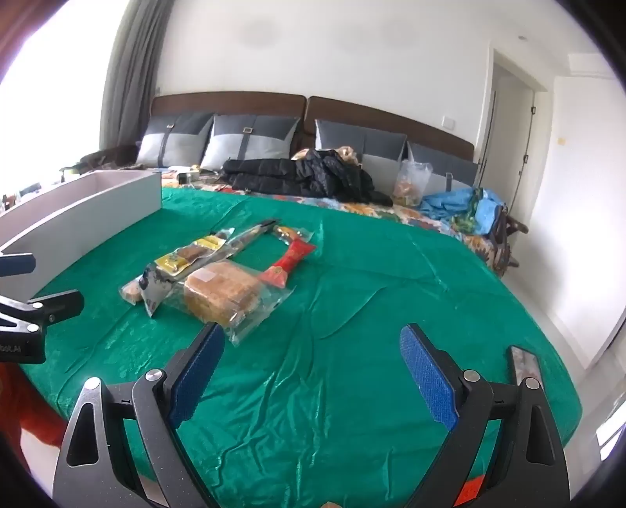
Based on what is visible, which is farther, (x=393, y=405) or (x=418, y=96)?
(x=418, y=96)

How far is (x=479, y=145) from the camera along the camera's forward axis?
4.499 ft

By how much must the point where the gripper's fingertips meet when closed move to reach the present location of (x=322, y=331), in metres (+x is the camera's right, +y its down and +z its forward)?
(0.013, 0.051, 0.147)

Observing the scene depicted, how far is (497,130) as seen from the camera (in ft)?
4.733

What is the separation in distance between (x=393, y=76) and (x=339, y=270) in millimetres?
1640

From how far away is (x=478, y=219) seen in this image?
118.0 centimetres

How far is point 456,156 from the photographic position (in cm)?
138.1

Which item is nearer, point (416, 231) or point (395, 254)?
point (395, 254)

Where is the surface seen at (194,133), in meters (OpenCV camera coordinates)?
(-0.771, -0.835, 1.313)

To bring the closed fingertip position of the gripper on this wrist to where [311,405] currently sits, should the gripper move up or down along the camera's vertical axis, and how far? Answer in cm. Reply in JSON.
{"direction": "down", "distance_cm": 9.7}

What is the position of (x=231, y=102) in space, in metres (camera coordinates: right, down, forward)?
(-0.550, -1.077, 1.350)

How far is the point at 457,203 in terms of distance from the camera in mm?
1274

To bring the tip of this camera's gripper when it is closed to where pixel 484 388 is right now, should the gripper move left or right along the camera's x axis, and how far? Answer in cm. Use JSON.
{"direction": "right", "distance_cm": 5.7}

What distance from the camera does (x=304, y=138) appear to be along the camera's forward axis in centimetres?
142.3

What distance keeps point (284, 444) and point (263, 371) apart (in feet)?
0.255

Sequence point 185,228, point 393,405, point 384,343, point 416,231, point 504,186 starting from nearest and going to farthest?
1. point 393,405
2. point 384,343
3. point 185,228
4. point 416,231
5. point 504,186

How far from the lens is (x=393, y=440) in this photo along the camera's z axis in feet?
0.525

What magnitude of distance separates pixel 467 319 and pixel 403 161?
1265 mm

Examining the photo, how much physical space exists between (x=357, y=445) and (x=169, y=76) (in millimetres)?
2317

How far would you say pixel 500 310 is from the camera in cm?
36.1

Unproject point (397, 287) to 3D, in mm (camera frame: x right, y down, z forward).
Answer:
(146, 49, 385)

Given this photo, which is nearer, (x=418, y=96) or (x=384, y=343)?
(x=384, y=343)

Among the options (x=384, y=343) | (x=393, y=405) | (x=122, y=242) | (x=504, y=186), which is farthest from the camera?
(x=504, y=186)

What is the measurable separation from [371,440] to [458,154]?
182.9 cm

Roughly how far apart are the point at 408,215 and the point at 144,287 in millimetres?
1152

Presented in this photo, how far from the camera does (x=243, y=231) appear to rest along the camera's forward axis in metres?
0.484

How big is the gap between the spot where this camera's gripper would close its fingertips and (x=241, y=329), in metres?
0.118
